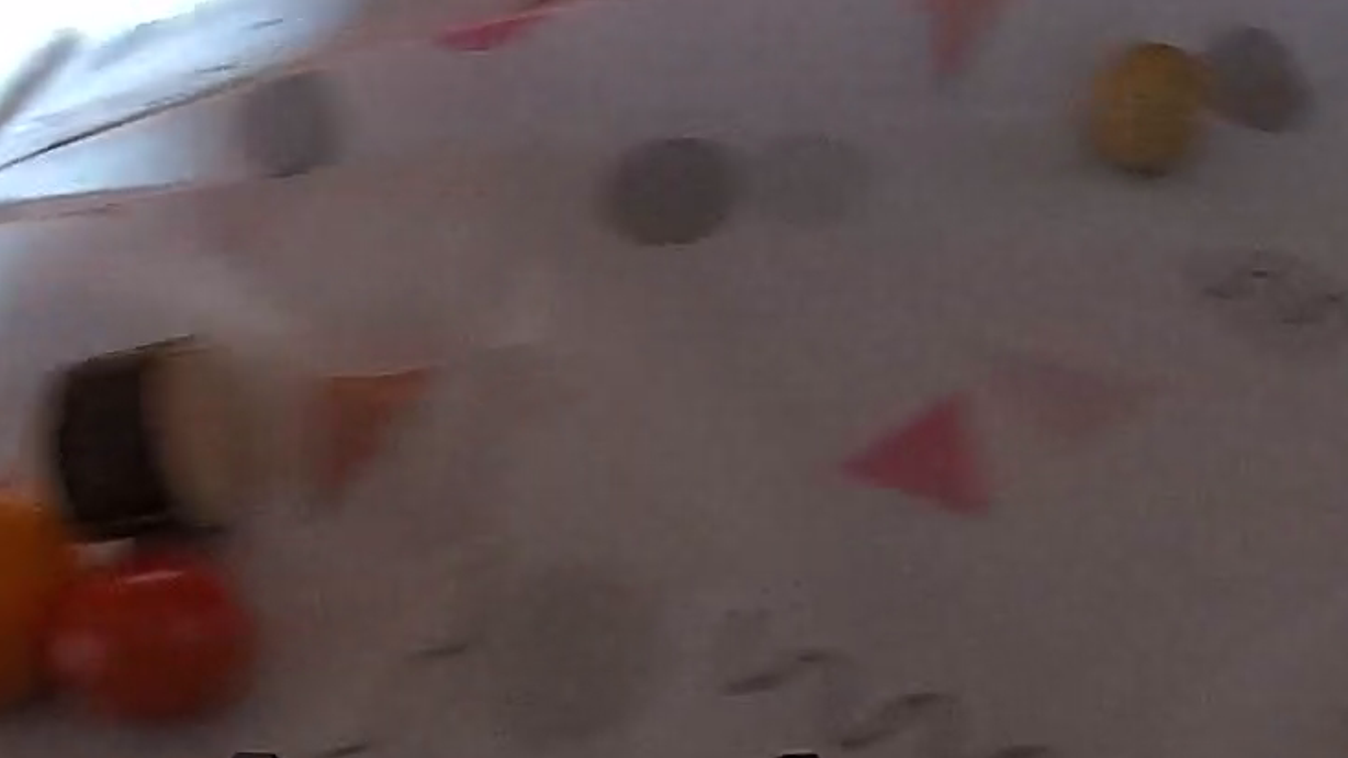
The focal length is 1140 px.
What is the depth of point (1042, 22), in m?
0.215
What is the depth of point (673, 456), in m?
0.189
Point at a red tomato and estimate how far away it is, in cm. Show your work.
Pixel: (155, 634)
Opposite edges: (153, 553), (153, 720)
Size in pixels = 720 - 553 = 167 px
Physical size ~ 2.7 cm
Depth = focal length * physical size / size in pixels = 1140 * 2.7 / 167 = 18.4 cm
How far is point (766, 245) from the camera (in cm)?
21.4
